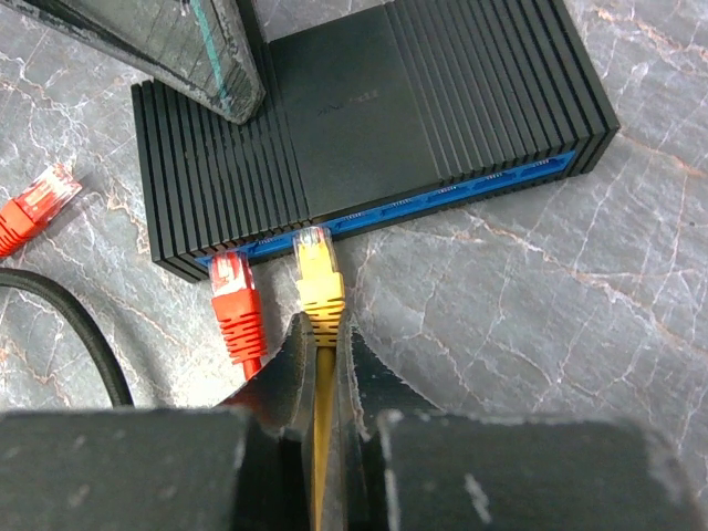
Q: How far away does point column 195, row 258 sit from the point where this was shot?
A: 14.9 centimetres
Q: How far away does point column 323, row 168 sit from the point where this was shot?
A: 14.4 centimetres
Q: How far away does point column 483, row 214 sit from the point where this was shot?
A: 15.9 centimetres
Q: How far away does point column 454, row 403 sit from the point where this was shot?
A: 14.6 centimetres
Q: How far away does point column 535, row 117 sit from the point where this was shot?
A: 13.7 centimetres
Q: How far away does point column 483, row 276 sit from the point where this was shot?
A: 15.4 centimetres
